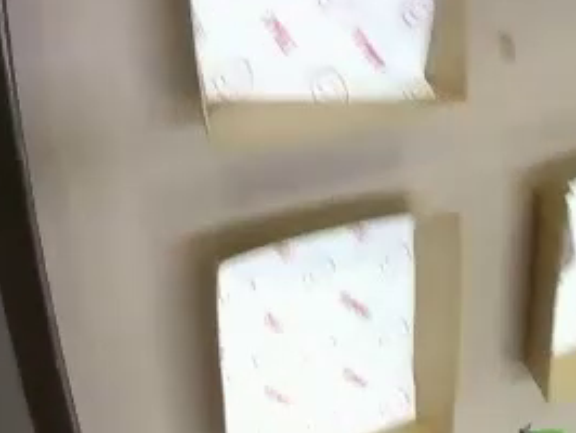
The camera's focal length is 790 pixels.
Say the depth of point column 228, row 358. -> ~36.4 centimetres
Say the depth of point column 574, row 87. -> ~44.3 centimetres
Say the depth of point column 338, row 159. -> ~37.8 centimetres
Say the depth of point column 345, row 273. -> ~38.1 centimetres
